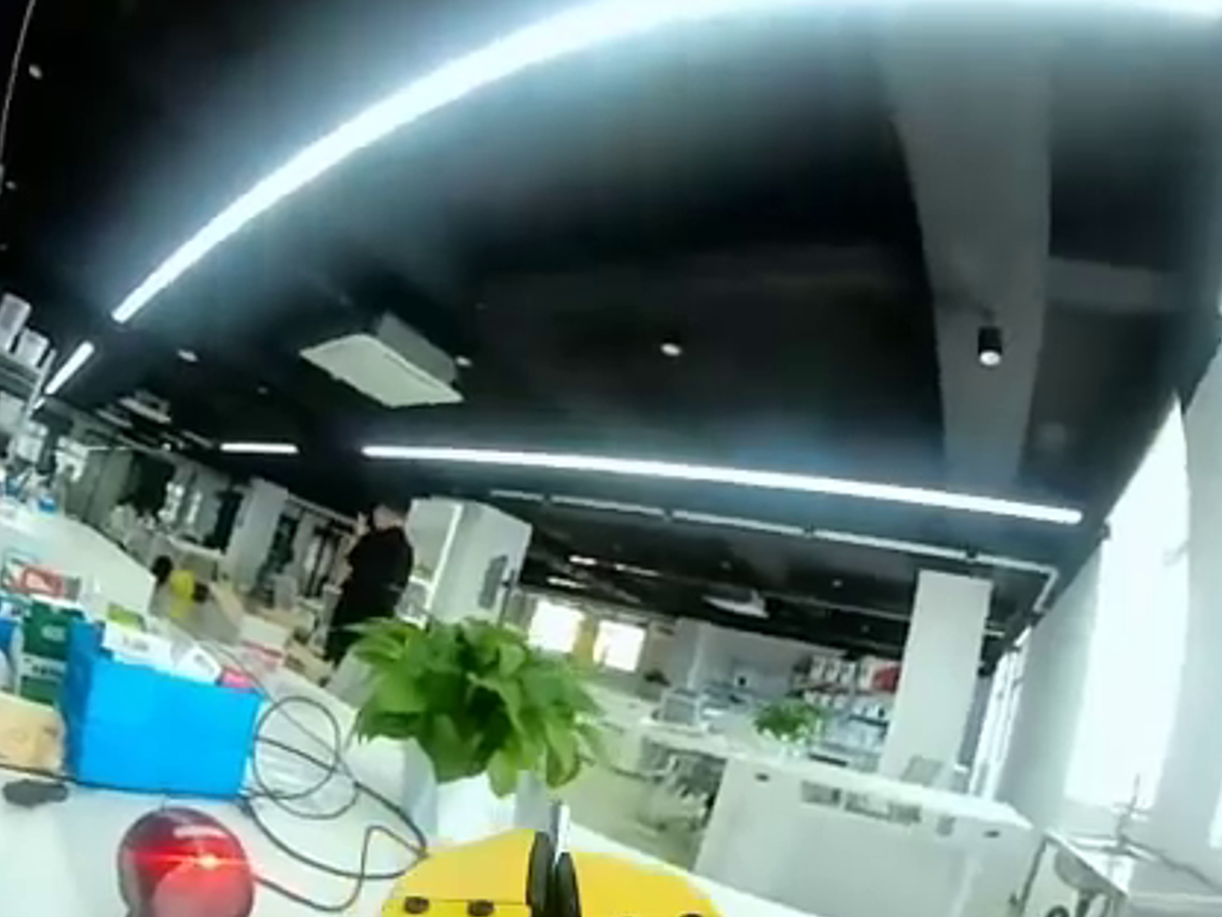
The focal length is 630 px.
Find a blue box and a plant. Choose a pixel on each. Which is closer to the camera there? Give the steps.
Blue box: at (151, 730), depth ≈ 51.8 cm
Plant: at (492, 706), depth ≈ 75.4 cm
Depths: 51.8 < 75.4
Closer: blue box
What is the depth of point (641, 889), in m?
0.086
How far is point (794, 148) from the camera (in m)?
1.735
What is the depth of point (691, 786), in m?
3.834
